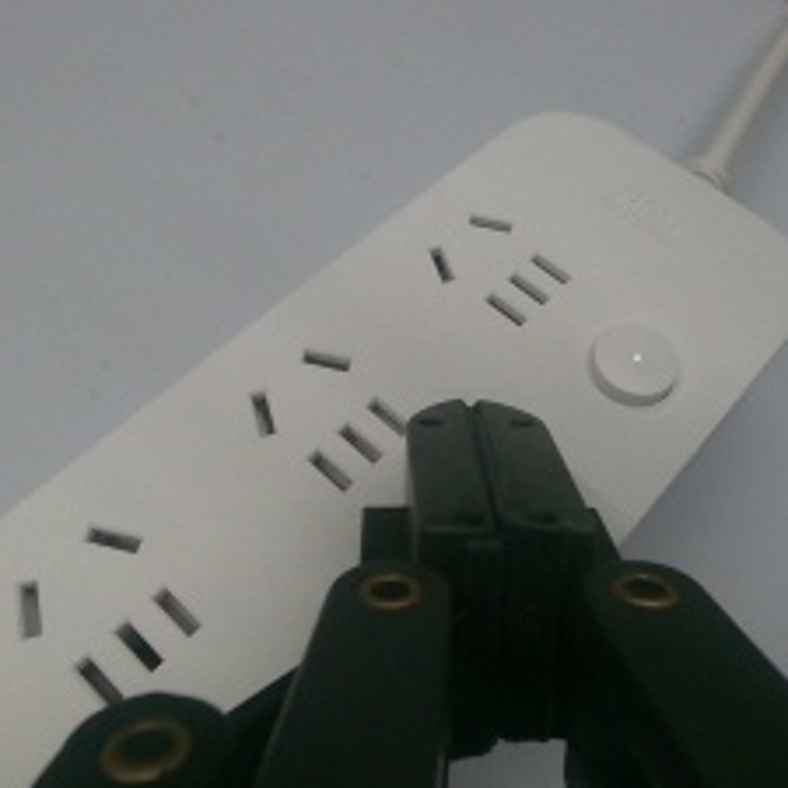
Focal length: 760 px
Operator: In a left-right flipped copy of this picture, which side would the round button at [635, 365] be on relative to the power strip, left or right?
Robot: left
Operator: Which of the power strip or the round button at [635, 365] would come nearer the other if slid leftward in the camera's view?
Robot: the round button
